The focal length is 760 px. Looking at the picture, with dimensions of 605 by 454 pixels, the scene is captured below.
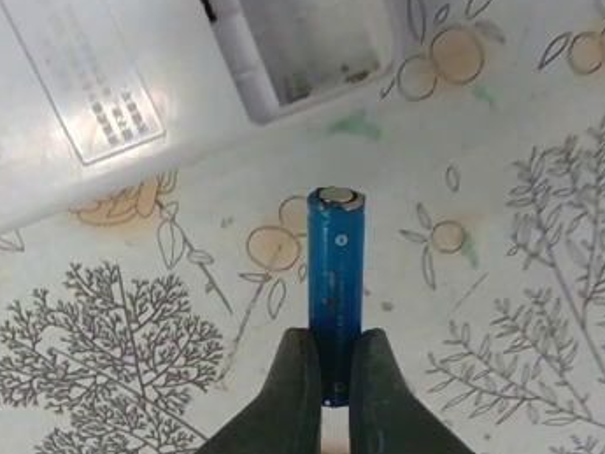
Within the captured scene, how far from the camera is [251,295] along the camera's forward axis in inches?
7.33

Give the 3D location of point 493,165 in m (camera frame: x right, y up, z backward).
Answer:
(0.045, 0.014, -0.176)

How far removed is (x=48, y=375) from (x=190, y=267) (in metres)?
0.047

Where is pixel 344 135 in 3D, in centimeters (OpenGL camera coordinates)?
(1.0, 2.1, -17.2)

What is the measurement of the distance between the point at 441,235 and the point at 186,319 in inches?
2.58

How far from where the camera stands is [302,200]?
0.582 ft

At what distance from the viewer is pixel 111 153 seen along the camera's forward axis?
154 mm

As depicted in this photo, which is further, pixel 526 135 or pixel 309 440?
pixel 526 135

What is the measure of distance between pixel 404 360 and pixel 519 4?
0.298ft

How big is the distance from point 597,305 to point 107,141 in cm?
12.6

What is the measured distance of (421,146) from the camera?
0.570 ft

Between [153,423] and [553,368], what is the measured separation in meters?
0.106

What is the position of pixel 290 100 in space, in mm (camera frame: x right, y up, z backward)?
(-2, 26, -158)

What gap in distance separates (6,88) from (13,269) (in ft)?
0.166

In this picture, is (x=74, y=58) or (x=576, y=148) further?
(x=576, y=148)

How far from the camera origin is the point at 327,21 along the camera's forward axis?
6.25 inches

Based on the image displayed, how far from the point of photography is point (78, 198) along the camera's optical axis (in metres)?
0.158

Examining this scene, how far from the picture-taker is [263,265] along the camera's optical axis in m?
0.183

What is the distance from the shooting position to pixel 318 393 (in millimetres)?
106

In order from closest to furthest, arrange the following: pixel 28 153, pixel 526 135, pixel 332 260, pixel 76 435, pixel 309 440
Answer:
pixel 309 440, pixel 332 260, pixel 28 153, pixel 526 135, pixel 76 435

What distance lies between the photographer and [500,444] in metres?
0.205

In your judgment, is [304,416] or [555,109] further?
[555,109]

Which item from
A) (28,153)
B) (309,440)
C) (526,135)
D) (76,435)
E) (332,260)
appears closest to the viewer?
(309,440)
